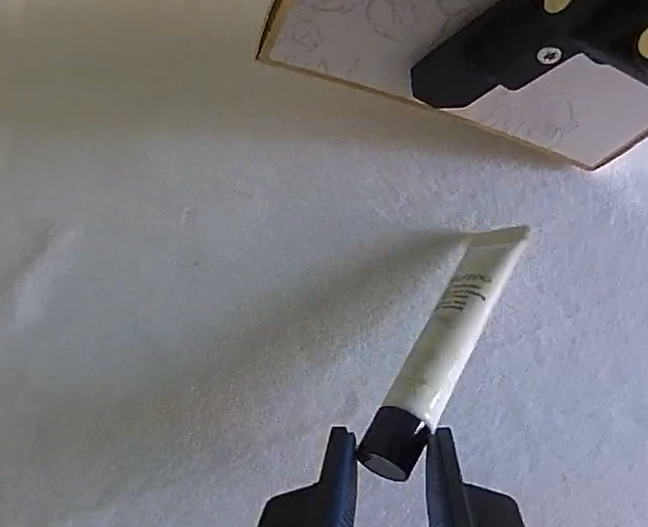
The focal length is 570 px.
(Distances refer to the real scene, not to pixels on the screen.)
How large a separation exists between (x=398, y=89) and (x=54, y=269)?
0.410 ft

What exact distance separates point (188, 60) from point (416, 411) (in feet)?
0.524

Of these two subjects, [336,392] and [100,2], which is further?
[100,2]

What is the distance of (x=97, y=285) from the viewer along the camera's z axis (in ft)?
0.568

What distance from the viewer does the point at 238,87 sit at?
0.649 feet

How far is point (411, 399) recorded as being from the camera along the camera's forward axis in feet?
0.392

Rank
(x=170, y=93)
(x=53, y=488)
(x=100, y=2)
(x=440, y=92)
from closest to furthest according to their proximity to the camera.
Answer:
(x=440, y=92), (x=53, y=488), (x=170, y=93), (x=100, y=2)

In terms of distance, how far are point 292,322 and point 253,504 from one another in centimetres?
5.2

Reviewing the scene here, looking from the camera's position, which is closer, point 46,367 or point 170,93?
point 46,367

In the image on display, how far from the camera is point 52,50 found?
0.222 meters

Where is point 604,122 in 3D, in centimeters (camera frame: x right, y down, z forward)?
(8.0, -4.3, 14.8)

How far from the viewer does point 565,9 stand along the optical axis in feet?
0.304

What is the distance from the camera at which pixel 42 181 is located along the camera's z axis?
193 millimetres

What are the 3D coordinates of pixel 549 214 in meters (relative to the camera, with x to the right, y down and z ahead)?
(0.069, -0.016, 0.166)

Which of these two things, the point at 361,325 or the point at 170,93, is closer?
the point at 361,325

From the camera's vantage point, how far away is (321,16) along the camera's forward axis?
0.119m

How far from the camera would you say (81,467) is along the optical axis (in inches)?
5.94

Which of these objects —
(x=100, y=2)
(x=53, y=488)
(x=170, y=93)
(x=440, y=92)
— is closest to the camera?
(x=440, y=92)

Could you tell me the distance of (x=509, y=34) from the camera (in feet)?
0.349

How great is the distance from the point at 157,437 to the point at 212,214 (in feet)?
0.231

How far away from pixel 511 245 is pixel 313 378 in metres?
0.067

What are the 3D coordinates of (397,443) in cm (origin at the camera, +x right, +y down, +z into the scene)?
(1.5, 3.8, 11.4)

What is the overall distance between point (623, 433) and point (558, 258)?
0.056 m
